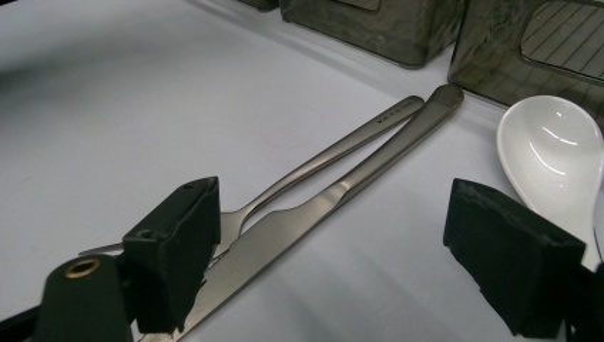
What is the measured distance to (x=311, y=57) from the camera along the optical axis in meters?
0.24

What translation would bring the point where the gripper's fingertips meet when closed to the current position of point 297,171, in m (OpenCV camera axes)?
(-0.011, -0.006, 0.052)

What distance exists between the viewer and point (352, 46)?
0.24 m

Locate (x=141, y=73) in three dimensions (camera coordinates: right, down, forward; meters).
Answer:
(-0.133, -0.082, 0.257)

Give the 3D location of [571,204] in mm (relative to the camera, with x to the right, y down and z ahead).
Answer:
(114, 14, 129)

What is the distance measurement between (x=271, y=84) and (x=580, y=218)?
18.6 cm

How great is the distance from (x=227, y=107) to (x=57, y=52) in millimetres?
224

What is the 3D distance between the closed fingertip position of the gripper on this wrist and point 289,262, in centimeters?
4.2

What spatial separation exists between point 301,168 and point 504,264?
4.24 inches

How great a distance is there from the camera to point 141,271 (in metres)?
0.06

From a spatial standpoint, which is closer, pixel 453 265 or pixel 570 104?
pixel 453 265

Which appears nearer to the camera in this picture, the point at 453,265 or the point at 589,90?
the point at 453,265

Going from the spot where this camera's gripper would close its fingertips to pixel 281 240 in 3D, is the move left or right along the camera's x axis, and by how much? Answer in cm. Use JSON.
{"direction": "left", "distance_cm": 1.8}

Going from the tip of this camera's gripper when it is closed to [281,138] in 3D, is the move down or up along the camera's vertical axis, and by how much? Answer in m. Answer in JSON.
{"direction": "up", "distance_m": 0.026}

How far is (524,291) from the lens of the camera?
0.07 meters

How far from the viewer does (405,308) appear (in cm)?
11.6

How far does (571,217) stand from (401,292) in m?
0.08

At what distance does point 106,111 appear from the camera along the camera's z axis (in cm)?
22.7

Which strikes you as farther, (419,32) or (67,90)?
(67,90)

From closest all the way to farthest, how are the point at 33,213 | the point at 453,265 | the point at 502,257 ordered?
1. the point at 502,257
2. the point at 453,265
3. the point at 33,213

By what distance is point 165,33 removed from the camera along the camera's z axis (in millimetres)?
302

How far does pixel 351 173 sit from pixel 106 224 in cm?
12.9

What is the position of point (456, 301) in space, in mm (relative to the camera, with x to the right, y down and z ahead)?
(58, 49, 116)

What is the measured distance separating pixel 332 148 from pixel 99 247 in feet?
0.42

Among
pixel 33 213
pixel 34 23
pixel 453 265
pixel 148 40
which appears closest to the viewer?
pixel 453 265

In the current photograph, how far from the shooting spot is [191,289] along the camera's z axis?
74mm

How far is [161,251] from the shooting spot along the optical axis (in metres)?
0.06
